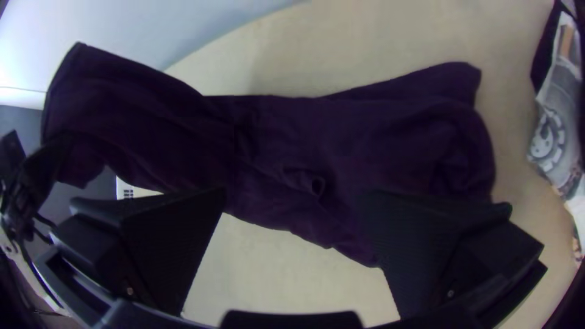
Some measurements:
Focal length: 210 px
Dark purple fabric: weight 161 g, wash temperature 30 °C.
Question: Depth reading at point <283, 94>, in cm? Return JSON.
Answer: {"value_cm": 24.8}

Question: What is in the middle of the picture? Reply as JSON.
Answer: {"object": "dark purple cloth garment"}

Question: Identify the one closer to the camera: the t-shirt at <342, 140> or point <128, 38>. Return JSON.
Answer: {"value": "t-shirt at <342, 140>"}

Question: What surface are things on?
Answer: A pale, cream-coloured tabletop

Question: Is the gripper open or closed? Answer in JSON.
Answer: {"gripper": "open"}

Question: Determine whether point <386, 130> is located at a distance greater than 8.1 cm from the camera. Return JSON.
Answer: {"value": true}

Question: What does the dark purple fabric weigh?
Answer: The dark purple fabric weighs 161 g.

